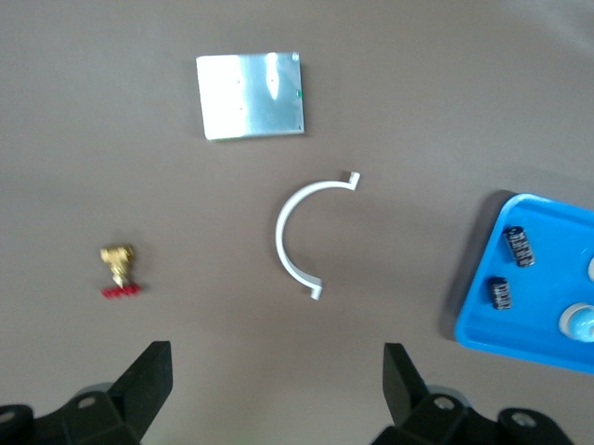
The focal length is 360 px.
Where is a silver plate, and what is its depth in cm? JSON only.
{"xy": [251, 92], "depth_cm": 46.2}
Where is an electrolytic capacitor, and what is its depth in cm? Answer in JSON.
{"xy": [516, 238], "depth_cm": 55.1}
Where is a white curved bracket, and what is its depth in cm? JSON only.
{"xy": [312, 282], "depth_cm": 54.8}
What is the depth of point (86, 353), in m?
0.564
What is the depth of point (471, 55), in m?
0.513
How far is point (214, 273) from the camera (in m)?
0.553
